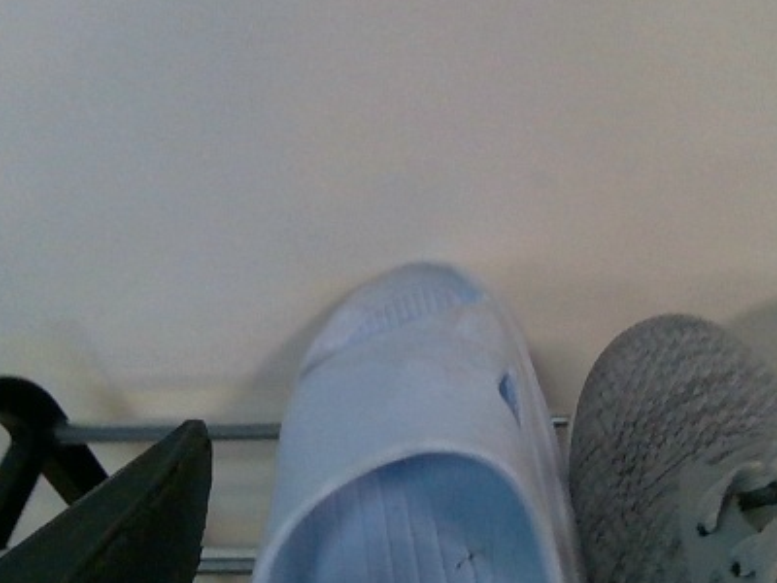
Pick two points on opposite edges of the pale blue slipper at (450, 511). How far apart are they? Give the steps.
Real span ≈ 9.0 cm
Endpoints: (260, 557), (562, 485)
Span in pixels = √((562 − 260)² + (557 − 485)²) = 310 px
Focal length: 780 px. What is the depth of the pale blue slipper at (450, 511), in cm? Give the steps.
Depth = focal length × real span ÷ span in pixels = 780 × 9.0 ÷ 310 = 22.6 cm
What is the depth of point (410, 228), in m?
0.298
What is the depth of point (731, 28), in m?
0.246
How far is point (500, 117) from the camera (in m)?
0.267
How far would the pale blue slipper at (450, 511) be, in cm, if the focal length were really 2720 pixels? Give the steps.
Depth = focal length × real span ÷ span in pixels = 2720 × 9.0 ÷ 310 = 79.0 cm
